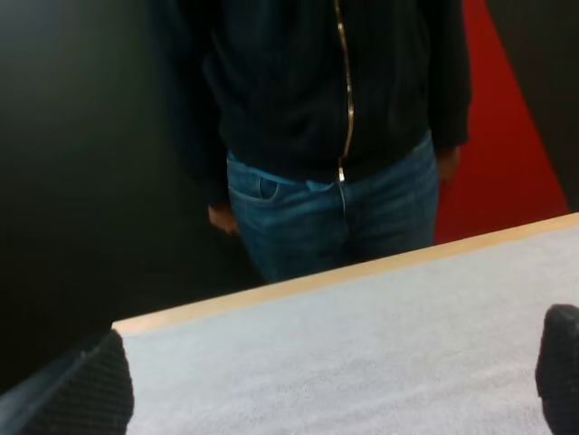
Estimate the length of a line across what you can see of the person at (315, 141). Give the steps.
True span ~ 50.3 cm
Endpoints: (175, 141), (465, 141)
Span in pixels = 465 - 175 = 290 px
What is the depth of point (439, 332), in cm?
68.9
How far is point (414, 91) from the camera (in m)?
0.84
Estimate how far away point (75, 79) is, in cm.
102.5
